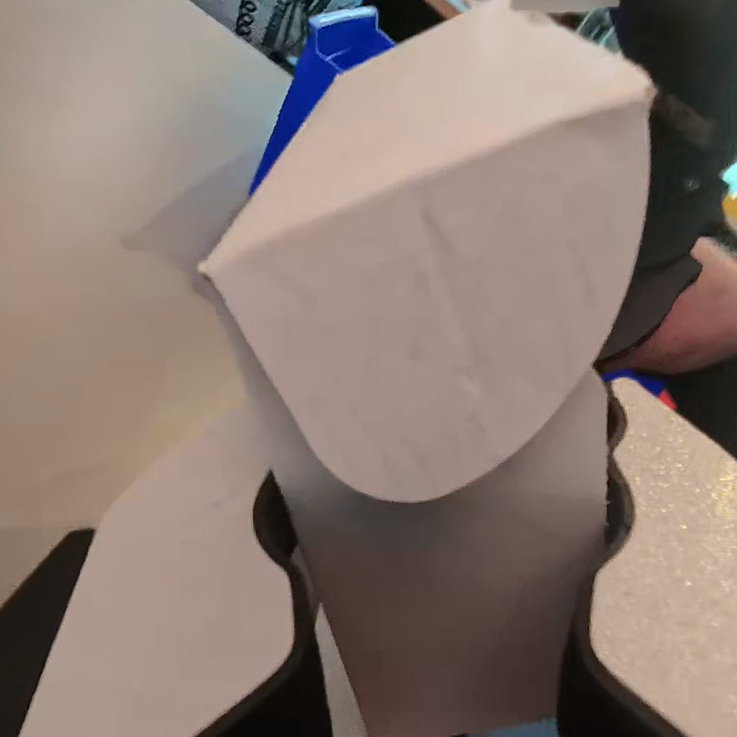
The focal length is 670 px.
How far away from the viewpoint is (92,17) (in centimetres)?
50.0

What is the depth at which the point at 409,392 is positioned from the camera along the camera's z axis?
0.256ft

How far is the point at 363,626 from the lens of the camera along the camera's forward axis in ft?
0.358

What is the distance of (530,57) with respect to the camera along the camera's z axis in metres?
0.085

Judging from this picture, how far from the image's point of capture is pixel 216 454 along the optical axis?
0.347 ft

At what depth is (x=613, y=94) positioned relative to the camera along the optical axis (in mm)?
68

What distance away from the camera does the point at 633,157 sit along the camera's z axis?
0.069 meters

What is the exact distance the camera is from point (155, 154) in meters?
0.401

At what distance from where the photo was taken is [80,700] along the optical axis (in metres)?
0.068
